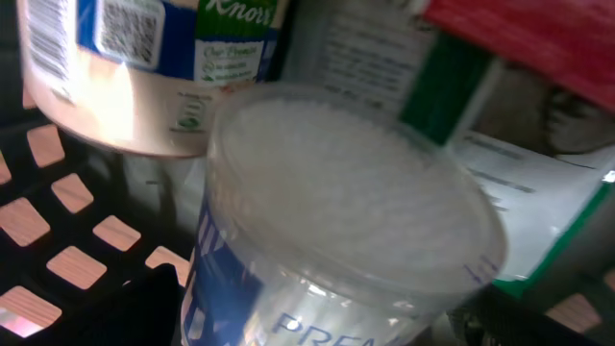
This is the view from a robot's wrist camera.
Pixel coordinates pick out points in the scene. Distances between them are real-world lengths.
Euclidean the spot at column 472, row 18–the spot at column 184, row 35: 3.2 inches
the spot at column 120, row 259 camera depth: 5.9 inches
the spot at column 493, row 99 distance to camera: 4.2 inches
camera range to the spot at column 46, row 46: 2.8 inches
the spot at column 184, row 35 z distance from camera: 2.7 inches
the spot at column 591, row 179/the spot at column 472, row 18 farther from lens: the spot at column 591, row 179
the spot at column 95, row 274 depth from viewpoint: 5.5 inches
